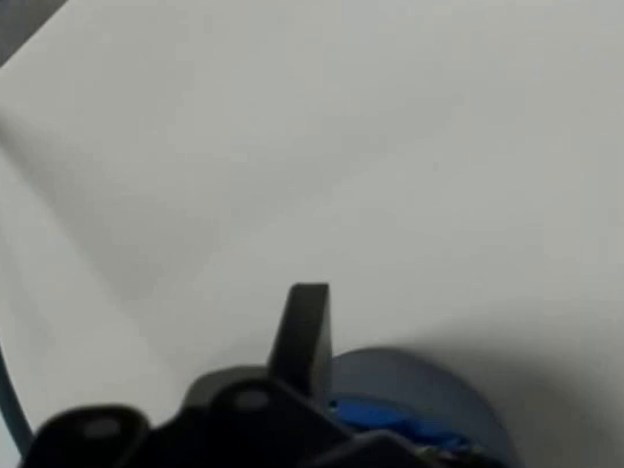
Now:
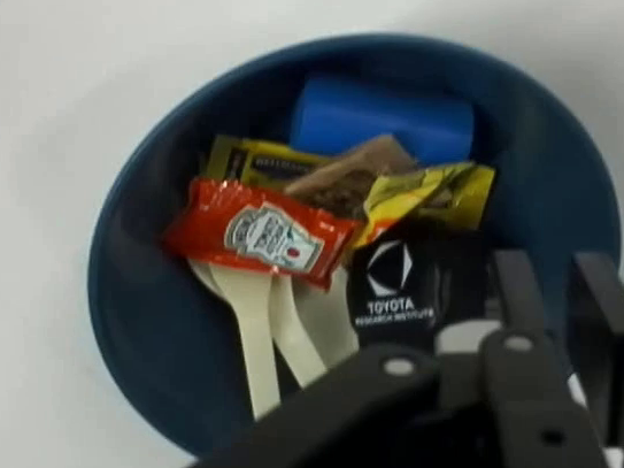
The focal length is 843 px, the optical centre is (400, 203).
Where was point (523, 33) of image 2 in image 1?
[512, 340]
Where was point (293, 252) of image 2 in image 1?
out of view
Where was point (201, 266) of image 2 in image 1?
hidden
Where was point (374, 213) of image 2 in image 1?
hidden
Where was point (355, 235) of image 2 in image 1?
out of view
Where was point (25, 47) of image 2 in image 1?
[175, 315]
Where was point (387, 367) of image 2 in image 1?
on the gripper
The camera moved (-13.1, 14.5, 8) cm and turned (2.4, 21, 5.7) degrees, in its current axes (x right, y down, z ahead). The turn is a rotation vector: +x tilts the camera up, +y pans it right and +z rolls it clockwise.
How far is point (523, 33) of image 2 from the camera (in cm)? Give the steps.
In image 1: (512, 340)
Lens distortion: small
With the camera's turn undone = (512, 340) rotated by (-2.4, -21, -5.7) degrees = (214, 383)
Shift in y = 383 - 33 = 350 px
Pixels from centre = 383 - 203 = 180 px
Depth = (focal length × move down - pixels from centre × move ahead) / shift = (843 × 14.5 - 180 × 8) / 350 = (12223.5 - 1440) / 350 = 10783.5 / 350 = 30.8 cm
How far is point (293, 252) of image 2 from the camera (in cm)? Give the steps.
In image 1: out of view, so can't triangulate
Estimated depth ≈ 29.1 cm
